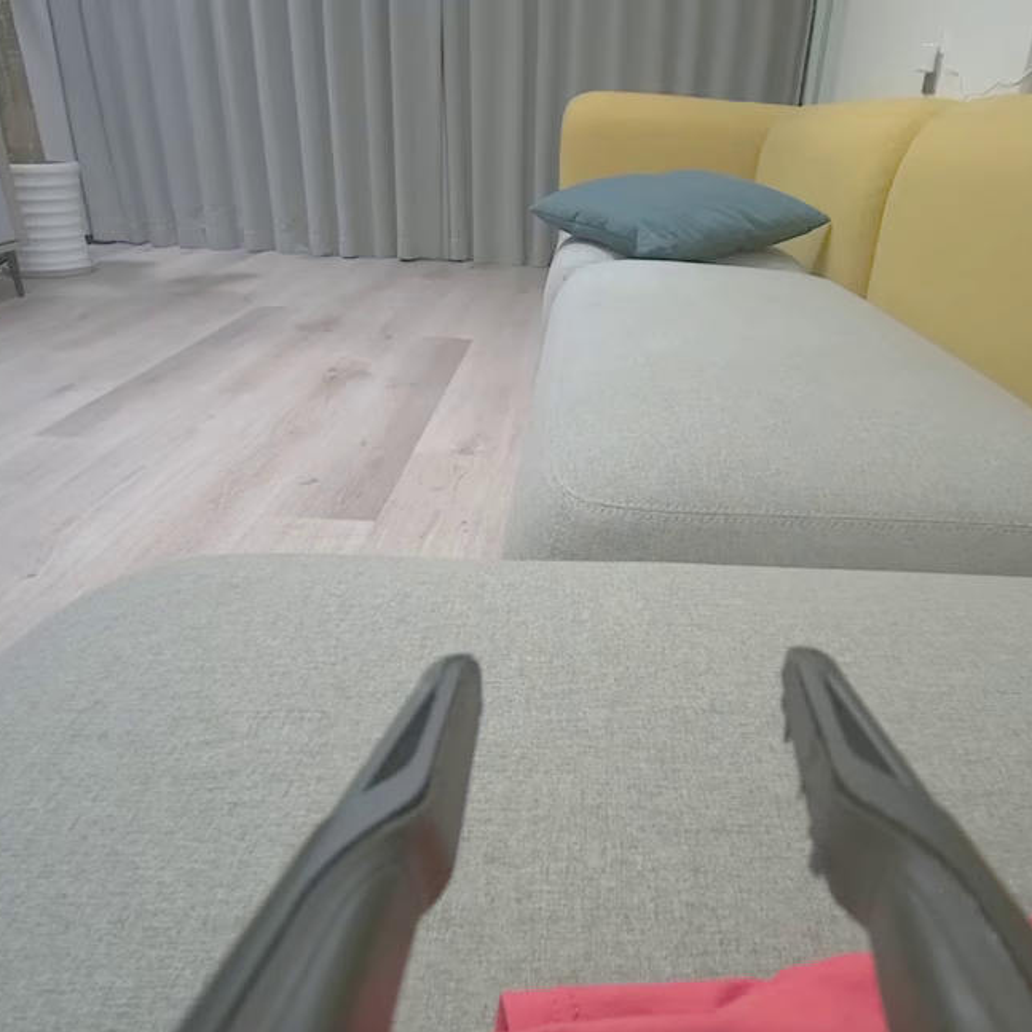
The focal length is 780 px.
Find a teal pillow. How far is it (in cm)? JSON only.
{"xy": [677, 217], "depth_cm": 154.0}
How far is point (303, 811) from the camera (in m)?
0.264
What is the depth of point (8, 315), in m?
2.250
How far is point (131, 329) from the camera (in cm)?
220.4
